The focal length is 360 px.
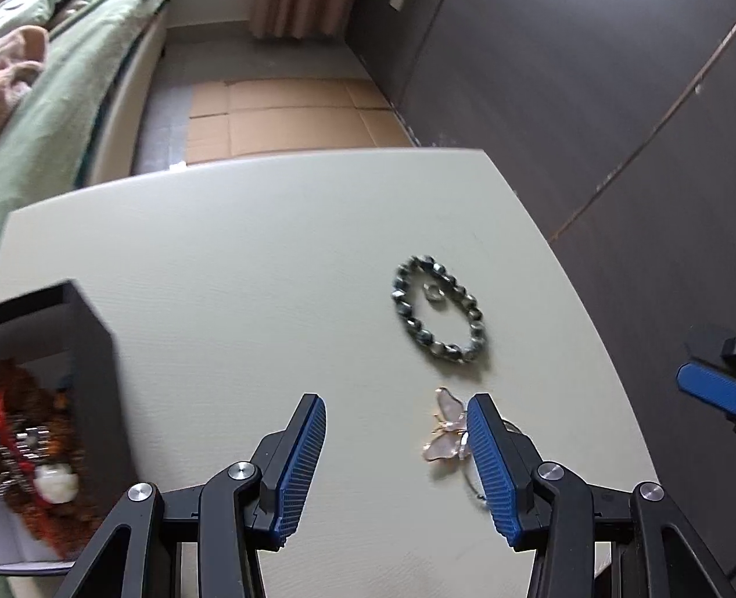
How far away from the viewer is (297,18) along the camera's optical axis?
1.149 meters

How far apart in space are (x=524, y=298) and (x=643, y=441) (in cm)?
15.6

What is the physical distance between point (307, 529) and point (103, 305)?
167mm

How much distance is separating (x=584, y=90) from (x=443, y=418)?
2.167ft

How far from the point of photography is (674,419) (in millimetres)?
429

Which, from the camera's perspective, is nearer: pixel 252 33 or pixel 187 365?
pixel 187 365

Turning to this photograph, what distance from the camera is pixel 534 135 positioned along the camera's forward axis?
640 millimetres

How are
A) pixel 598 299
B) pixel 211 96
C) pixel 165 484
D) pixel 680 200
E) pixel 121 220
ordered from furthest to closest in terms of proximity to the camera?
pixel 211 96 > pixel 598 299 > pixel 680 200 > pixel 121 220 > pixel 165 484

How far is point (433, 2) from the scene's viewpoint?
2.633 ft

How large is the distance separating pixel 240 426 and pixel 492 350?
6.15 inches

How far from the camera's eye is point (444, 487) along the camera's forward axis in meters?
0.168

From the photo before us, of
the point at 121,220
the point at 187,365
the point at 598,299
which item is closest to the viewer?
the point at 187,365

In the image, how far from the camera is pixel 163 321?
17.6 cm

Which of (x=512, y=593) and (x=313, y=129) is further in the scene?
(x=313, y=129)

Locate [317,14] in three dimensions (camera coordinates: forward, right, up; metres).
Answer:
(1.192, -0.248, 1.248)

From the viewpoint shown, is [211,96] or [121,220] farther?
[211,96]

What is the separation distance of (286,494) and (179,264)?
16.9 cm

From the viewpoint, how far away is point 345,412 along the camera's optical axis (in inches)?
7.04

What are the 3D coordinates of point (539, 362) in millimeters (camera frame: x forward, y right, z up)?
(220, 116, -43)

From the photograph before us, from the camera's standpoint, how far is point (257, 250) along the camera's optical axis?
21.3 centimetres

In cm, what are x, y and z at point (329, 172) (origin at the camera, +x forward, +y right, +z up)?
(26.1, -3.1, 9.7)

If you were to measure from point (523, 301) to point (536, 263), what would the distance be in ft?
0.146

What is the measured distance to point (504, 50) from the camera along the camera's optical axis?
63.8cm
